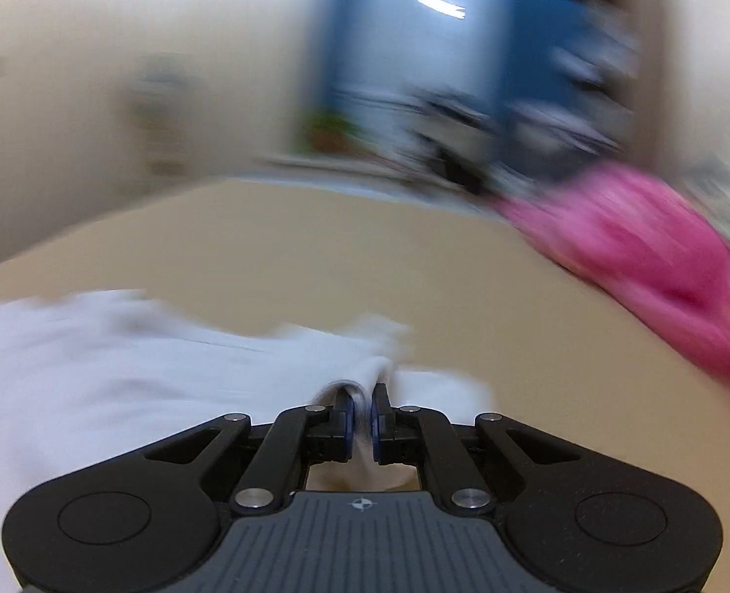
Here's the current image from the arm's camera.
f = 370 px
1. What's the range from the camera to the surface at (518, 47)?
1.95 meters
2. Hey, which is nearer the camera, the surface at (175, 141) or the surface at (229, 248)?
The surface at (229, 248)
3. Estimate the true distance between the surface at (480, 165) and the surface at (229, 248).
1.71 meters
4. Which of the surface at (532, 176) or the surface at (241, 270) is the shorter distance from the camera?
The surface at (241, 270)
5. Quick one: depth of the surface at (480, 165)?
1.96 meters
